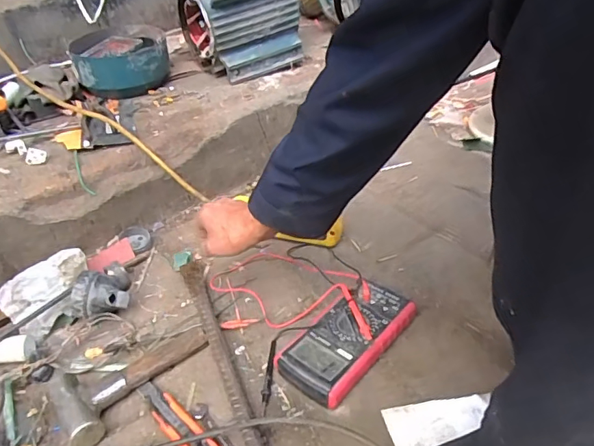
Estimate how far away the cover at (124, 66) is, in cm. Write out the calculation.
Edge pixels: (71, 60), (170, 60)
Physical span ≈ 20.9 cm
Apparent span = 170 − 71 = 99 px
Focal length ≈ 480 px
Distance from the camera = focal length × physical span / apparent span = 480 × 20.9 / 99 = 101.3 cm
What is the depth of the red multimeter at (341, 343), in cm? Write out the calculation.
Edge pixels: (390, 289), (300, 391)
Physical span ≈ 16.9 cm
Apparent span = √((390 − 300)² + (391 − 289)²) = 136 px
Distance from the camera = focal length × physical span / apparent span = 480 × 16.9 / 136 = 59.6 cm
